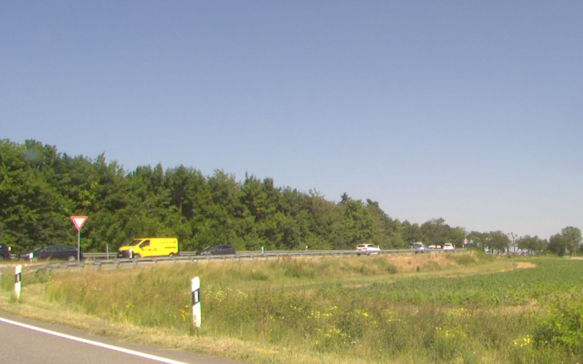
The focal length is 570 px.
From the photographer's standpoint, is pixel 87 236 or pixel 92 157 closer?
pixel 87 236

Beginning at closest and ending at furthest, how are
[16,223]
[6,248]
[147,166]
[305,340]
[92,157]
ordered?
[305,340], [6,248], [16,223], [92,157], [147,166]

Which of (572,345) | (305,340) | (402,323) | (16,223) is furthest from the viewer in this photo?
(16,223)

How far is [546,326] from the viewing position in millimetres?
8808

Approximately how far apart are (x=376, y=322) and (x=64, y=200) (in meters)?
49.5

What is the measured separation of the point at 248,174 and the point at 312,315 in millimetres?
63235

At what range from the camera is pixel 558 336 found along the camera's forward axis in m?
8.68

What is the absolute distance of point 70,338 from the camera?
10112 millimetres

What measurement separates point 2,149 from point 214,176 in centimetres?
2548

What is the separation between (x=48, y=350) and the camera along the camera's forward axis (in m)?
8.69

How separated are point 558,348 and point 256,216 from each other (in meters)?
66.0

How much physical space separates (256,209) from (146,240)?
24.4m

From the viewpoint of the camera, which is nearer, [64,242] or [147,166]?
[64,242]

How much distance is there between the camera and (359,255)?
66.8 meters

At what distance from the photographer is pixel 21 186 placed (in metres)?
52.7

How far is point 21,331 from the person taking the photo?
36.5 feet

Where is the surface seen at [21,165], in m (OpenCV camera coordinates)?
(-22.98, -1.13, 54.52)

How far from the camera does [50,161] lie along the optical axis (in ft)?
191

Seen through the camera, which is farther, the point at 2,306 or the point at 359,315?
the point at 2,306

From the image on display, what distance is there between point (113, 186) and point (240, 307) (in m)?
48.3

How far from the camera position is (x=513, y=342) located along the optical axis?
9.05 meters

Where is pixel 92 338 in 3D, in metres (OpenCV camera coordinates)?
(-3.31, 2.57, 10.13)

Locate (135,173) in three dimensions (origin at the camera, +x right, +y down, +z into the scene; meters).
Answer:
(-17.07, -0.68, 67.98)
